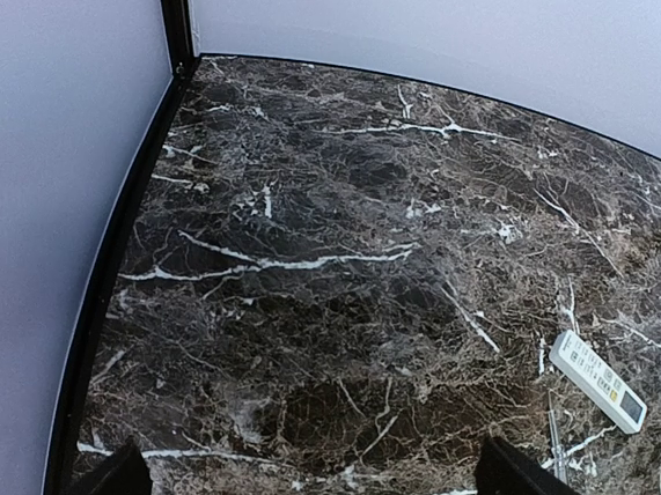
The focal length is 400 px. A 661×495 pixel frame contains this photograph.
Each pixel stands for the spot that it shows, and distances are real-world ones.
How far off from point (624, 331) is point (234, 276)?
0.45 meters

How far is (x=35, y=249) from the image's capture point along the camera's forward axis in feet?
0.85

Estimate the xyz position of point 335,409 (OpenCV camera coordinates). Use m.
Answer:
(0.005, 0.133, 0.307)

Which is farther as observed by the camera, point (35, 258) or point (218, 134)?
point (218, 134)

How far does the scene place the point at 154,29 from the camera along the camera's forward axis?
0.43 meters

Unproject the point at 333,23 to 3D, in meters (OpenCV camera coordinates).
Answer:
(0.009, -0.310, 0.492)

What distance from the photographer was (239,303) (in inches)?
13.36

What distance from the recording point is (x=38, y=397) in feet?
0.85

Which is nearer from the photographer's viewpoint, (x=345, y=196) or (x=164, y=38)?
(x=345, y=196)

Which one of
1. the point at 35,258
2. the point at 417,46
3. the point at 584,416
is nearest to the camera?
the point at 35,258

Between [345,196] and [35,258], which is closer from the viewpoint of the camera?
[35,258]

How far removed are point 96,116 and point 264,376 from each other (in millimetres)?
299

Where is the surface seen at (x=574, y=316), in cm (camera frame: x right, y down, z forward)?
(27.4, 7.4, 38.3)

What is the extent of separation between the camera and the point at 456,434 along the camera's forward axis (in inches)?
12.14

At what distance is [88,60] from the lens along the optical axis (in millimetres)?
296

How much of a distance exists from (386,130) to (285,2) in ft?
0.74

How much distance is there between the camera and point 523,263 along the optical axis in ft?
1.33

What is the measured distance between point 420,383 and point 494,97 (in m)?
0.47

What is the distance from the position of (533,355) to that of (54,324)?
17.96 inches

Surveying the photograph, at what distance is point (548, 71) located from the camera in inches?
20.21

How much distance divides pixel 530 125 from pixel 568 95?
0.11 m

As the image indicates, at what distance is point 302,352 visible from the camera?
0.33 meters

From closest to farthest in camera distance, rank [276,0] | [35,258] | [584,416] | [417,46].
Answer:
[35,258], [584,416], [276,0], [417,46]
